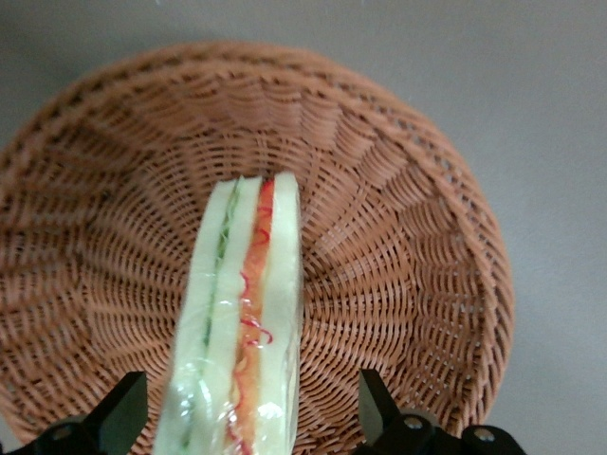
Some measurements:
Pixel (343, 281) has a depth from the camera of 228 millimeters.
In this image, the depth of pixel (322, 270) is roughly 228 millimeters.
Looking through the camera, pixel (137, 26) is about 212 millimeters away.
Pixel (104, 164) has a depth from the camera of 205 millimeters.
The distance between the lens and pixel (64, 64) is 217 millimeters.
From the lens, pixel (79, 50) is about 215 millimeters away.
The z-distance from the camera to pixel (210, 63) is 163 millimeters.
